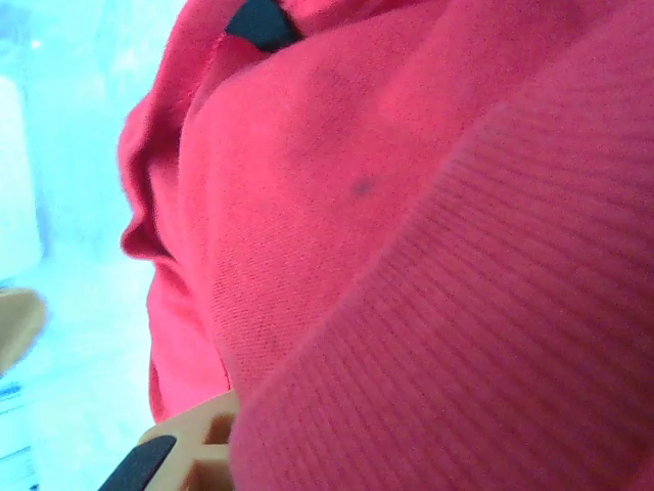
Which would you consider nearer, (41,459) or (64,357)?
(64,357)

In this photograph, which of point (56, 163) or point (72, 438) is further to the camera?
point (72, 438)

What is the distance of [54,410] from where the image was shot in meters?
0.512

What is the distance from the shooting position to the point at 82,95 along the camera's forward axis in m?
0.319

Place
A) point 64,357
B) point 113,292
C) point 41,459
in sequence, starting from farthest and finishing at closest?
point 41,459, point 64,357, point 113,292

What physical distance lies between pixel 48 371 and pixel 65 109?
0.347m

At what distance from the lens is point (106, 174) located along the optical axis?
308 millimetres

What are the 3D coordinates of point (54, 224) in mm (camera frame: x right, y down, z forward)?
(-274, -19, 404)

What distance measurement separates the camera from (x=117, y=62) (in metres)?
0.273

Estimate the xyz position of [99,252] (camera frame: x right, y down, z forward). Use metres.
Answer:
(-0.190, 0.008, 0.338)

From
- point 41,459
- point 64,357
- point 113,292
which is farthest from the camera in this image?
point 41,459

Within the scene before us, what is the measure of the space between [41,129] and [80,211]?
0.356ft

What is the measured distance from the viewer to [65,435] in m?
0.496

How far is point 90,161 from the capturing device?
32.6 cm

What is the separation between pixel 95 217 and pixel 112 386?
15.4cm

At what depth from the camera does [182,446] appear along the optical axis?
0.209ft

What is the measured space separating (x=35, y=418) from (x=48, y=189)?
1.328 ft

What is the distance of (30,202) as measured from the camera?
421 mm

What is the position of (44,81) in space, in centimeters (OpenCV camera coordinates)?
(-25.9, -14.9, 36.8)

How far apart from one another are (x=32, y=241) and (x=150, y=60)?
292mm

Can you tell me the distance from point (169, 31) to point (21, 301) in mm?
188

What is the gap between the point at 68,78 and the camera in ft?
1.085
